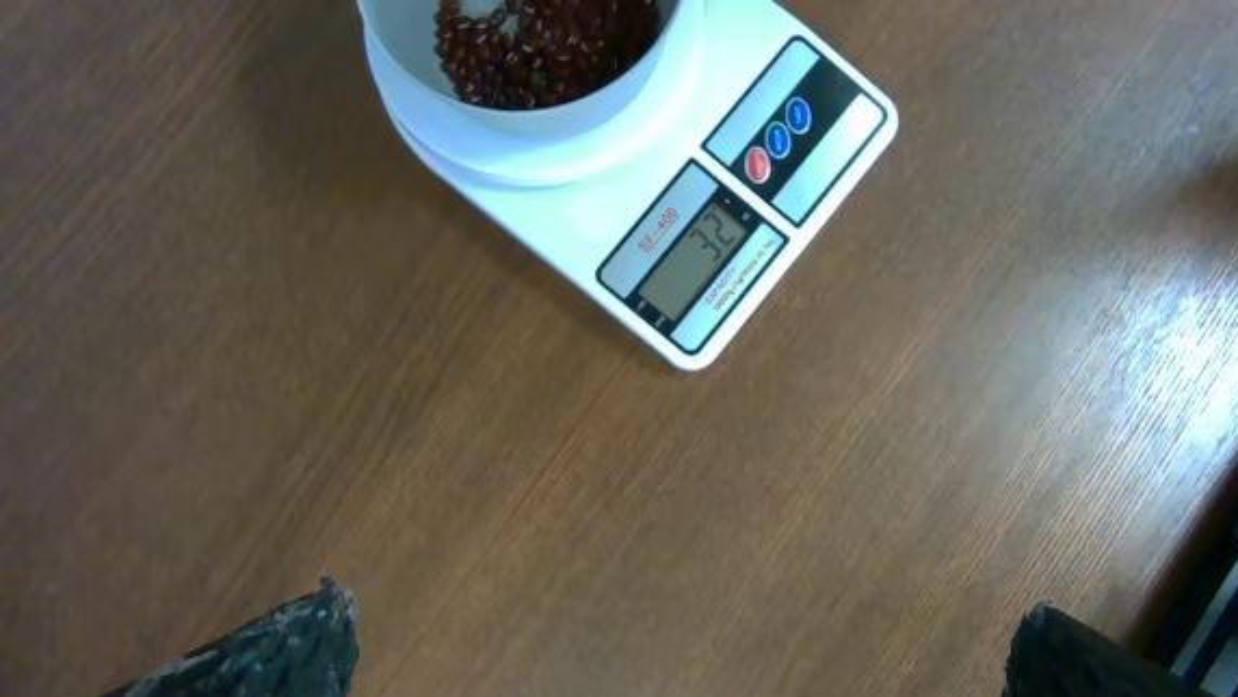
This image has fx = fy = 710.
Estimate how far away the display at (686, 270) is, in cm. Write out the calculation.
Actual size ~ 5.1 cm
Edge pixels: (656, 307), (731, 217)
Size in the image = sqrt((731 - 656)**2 + (307 - 217)**2) = 117 px
Distance from the camera = focal length * actual size / size in the image = 710 * 5.1 / 117 = 30.9 cm
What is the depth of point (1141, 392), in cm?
31.6
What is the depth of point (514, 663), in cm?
30.3
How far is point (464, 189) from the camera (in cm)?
30.1
